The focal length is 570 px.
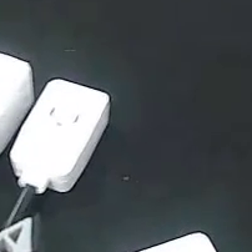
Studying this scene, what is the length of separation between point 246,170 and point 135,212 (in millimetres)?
64

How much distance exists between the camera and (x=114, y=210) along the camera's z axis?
26.7 centimetres

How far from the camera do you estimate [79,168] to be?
0.264m

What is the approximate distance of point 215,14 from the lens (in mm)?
374

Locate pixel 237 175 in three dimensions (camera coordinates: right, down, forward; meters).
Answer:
(0.055, 0.025, 0.289)

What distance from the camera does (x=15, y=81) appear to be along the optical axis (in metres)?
0.274

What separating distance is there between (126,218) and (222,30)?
156mm

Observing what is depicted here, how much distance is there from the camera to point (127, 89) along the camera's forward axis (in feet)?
1.060

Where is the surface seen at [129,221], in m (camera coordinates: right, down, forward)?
(0.001, 0.044, 0.264)

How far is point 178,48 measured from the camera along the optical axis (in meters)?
0.351

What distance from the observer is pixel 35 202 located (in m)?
0.265

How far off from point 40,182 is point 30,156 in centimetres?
1.5

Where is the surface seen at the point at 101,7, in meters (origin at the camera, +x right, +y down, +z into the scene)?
(-0.016, -0.077, 0.371)

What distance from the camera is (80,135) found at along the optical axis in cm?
26.6

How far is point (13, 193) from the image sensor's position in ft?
0.874
